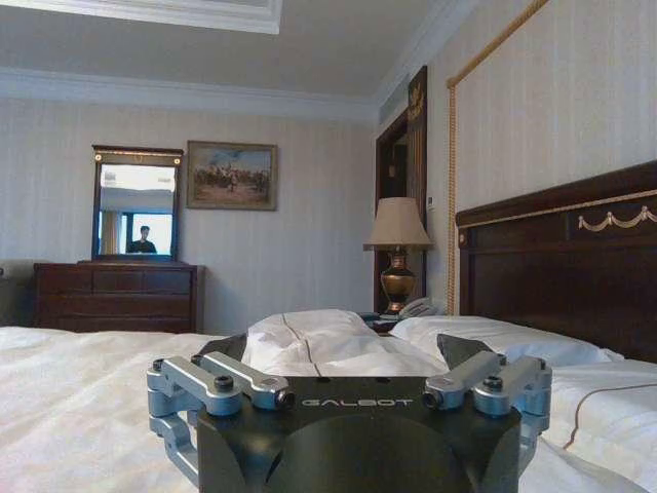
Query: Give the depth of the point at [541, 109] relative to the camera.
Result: ~5.2ft
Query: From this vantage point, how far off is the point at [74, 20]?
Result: ~8.7ft
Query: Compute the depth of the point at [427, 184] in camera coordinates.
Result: ~8.7ft
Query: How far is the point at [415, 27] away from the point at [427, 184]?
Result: ~3.5ft
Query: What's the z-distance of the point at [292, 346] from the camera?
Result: ~3.2ft
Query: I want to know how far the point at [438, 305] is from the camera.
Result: ~8.0ft
